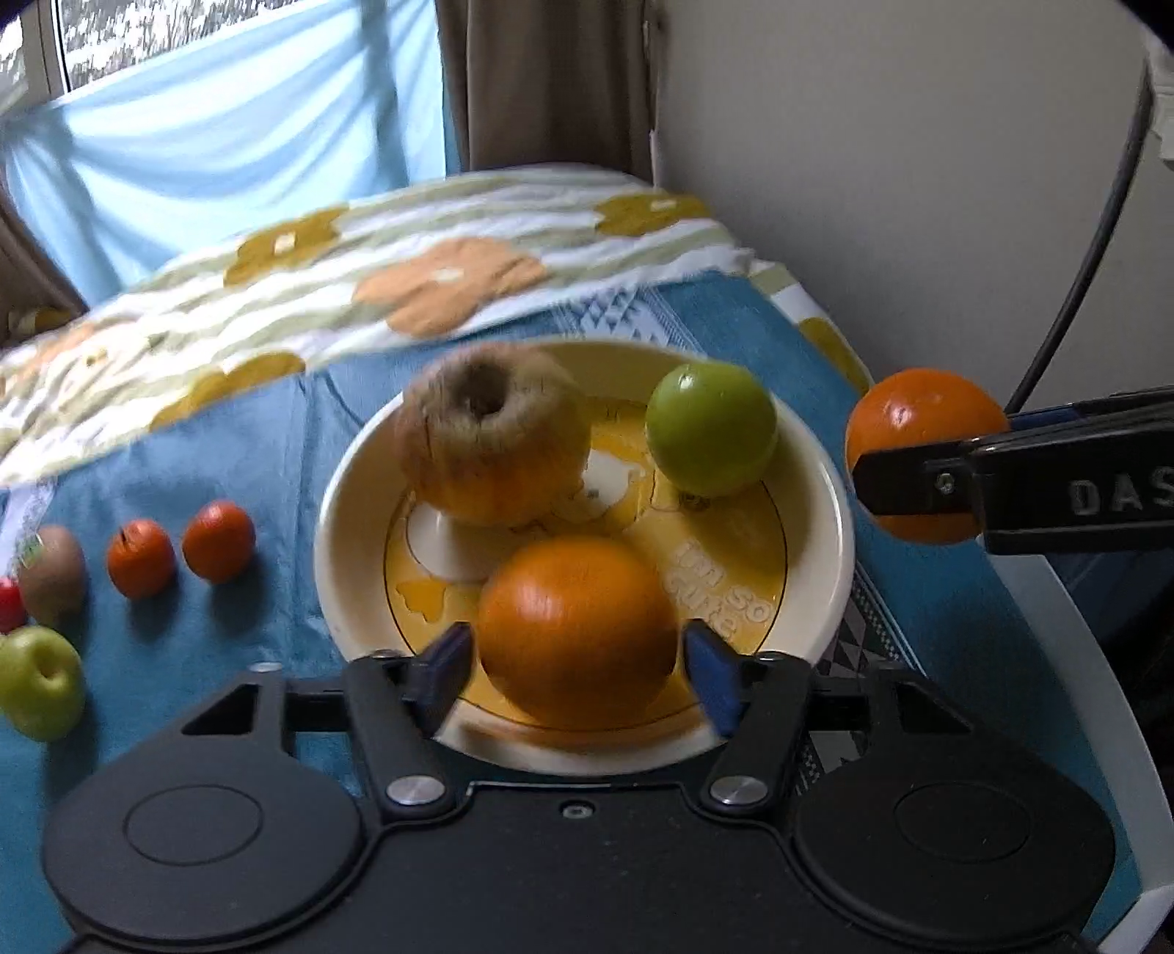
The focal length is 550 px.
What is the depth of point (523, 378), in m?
0.19
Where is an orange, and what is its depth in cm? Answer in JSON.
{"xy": [577, 632], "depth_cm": 12.7}
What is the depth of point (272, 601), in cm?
20.7
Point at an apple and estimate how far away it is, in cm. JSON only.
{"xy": [712, 430], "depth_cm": 20.3}
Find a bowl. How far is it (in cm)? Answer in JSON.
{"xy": [338, 529], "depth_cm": 19.4}
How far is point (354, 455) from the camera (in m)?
0.21
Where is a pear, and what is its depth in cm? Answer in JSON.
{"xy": [492, 441], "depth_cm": 18.0}
